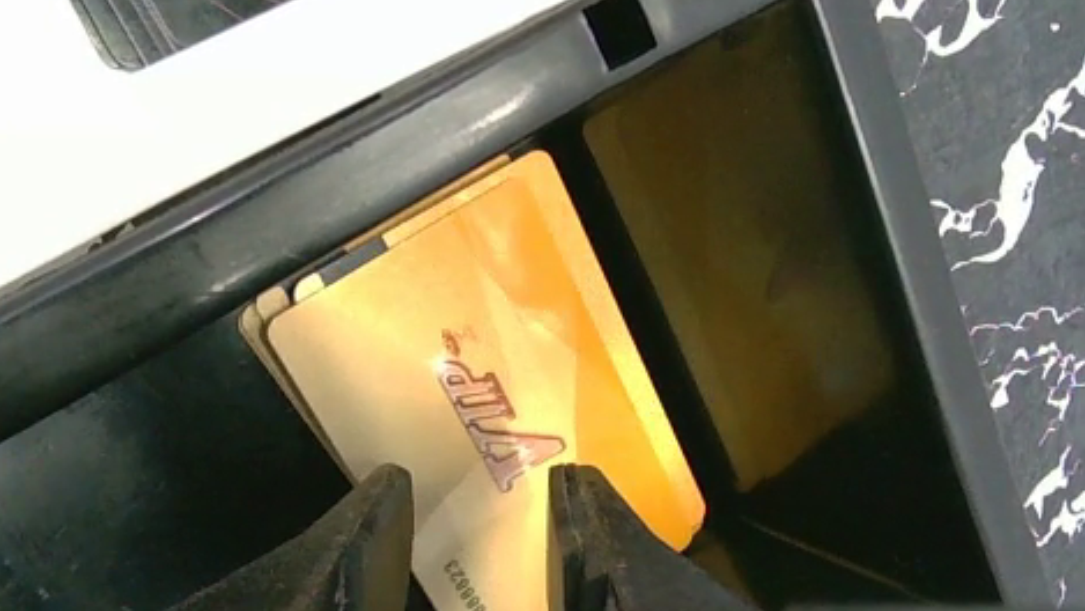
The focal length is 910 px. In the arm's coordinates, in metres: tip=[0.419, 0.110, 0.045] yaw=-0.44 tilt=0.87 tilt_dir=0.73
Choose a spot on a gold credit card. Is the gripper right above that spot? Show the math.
Gold credit card: pixel (482, 413)
Spot straight below the gripper: (436, 457)
Error right in the picture ≈ 0.010 m
Error up in the picture ≈ 0.008 m
Picture right, in the arm's axes = (cos(yaw), sin(yaw)) = (cos(-0.44), sin(-0.44)) = (0.905, -0.426)
Picture up, in the arm's axes = (-sin(yaw), cos(yaw)) = (0.426, 0.905)
Move = error right · picture right + error up · picture up = 0.010 · (0.905, -0.426) + 0.008 · (0.426, 0.905) = (0.012, 0.003) m
Goal = tip + move = (0.419, 0.110) + (0.012, 0.003) = (0.431, 0.113) m
Distance to move = √(0.012² + 0.003²) = 0.012 m
Lined up (within 0.02 m)? 0.012 < 0.02, so yes
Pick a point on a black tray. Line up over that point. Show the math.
Black tray: pixel (248, 248)
Spot straight below the gripper: (436, 457)
Error right in the picture ≈ -0.043 m
Error up in the picture ≈ 0.034 m
Picture right, in the arm's axes = (cos(yaw), sin(yaw)) = (cos(-0.44), sin(-0.44)) = (0.905, -0.426)
Picture up, in the arm's axes = (-sin(yaw), cos(yaw)) = (0.426, 0.905)
Move = error right · picture right + error up · picture up = -0.043 · (0.905, -0.426) + 0.034 · (0.426, 0.905) = (-0.024, 0.049) m
Goal = tip + move = (0.419, 0.110) + (-0.024, 0.049) = (0.395, 0.159) m
Distance to move = √((-0.024)² + 0.049²) = 0.055 m
Already lined up (within 0.02 m)? 0.055 ≥ 0.02, so no
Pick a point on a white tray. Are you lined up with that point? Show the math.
White tray: pixel (17, 156)
Spot straight below the gripper: (436, 457)
Error right in the picture ≈ -0.062 m
Error up in the picture ≈ 0.042 m
Picture right, in the arm's axes = (cos(yaw), sin(yaw)) = (cos(-0.44), sin(-0.44)) = (0.905, -0.426)
Picture up, in the arm's axes = (-sin(yaw), cos(yaw)) = (0.426, 0.905)
Move = error right · picture right + error up · picture up = -0.062 · (0.905, -0.426) + 0.042 · (0.426, 0.905) = (-0.038, 0.064) m
Goal = tip + move = (0.419, 0.110) + (-0.038, 0.064) = (0.381, 0.174) m
Distance to move = √((-0.038)² + 0.064²) = 0.074 m
Lined up (within 0.02 m)? 0.074 ≥ 0.02, so no
